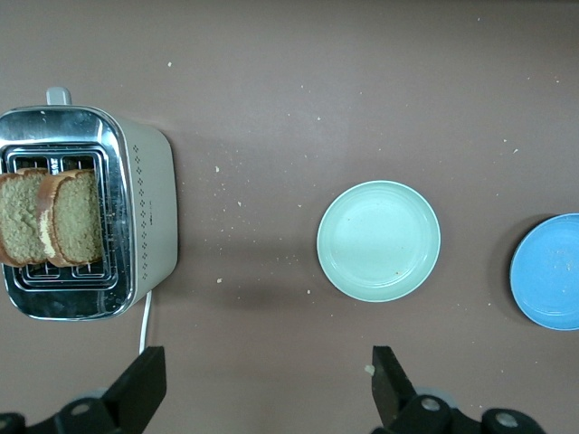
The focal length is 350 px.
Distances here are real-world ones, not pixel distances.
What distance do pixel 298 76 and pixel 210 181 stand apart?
215 mm

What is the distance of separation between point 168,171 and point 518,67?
1.854 ft

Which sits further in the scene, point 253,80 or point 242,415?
point 242,415

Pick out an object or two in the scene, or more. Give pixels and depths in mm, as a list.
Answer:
- pale green plate (378, 241): 573 mm
- toaster (148, 217): 444 mm
- blue plate (550, 270): 579 mm

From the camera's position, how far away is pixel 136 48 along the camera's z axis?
1.760ft

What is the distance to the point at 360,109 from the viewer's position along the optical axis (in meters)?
0.551

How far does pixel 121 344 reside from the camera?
1.973 feet

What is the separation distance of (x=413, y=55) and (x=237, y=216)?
37.5cm

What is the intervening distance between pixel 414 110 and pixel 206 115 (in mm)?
328

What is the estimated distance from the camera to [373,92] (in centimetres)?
54.8

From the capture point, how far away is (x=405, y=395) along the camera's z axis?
0.113 m

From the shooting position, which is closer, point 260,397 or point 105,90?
point 105,90

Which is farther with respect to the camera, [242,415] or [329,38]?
[242,415]

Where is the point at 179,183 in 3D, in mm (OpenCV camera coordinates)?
(-182, -60, 565)

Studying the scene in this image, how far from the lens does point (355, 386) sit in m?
0.615

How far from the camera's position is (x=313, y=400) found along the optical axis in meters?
0.619

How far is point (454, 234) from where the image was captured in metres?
0.580

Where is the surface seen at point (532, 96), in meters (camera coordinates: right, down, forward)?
(0.380, -0.197, 0.549)
